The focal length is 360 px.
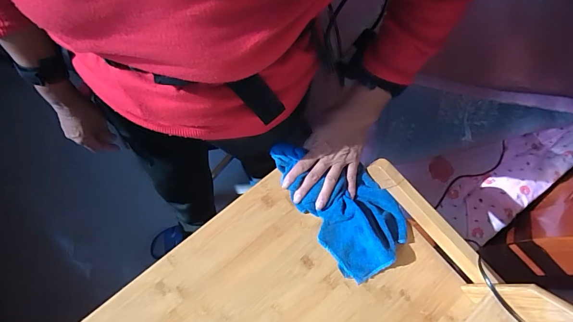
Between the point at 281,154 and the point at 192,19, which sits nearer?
the point at 192,19

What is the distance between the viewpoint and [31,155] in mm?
1371

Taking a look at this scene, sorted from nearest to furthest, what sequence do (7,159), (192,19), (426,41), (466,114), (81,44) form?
(192,19) < (81,44) < (426,41) < (466,114) < (7,159)

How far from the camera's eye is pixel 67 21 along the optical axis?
0.266 meters

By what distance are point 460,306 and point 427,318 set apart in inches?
2.15

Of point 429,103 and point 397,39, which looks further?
point 429,103

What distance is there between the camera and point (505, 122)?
0.796 m

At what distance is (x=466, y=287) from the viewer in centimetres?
52.3

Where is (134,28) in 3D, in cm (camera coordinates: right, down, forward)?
(-11.5, -10.0, 26.9)

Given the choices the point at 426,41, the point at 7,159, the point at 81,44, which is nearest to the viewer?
the point at 81,44

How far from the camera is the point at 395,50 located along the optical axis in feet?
1.366

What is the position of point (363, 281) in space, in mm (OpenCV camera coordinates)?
(114, 179, 526)

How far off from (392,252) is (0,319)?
114.5 centimetres

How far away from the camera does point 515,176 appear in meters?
0.788

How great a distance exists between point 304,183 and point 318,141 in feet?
0.227

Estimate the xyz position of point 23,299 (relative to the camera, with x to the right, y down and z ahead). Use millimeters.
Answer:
(-826, 436, 1116)

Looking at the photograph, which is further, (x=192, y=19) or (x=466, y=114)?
(x=466, y=114)

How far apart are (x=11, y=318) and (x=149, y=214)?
22.68 inches

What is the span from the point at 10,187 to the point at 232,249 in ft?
3.744

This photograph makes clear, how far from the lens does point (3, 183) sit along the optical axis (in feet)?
4.048

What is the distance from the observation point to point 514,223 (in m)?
0.759

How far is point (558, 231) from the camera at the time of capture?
2.345 ft

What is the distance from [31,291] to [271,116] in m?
1.183
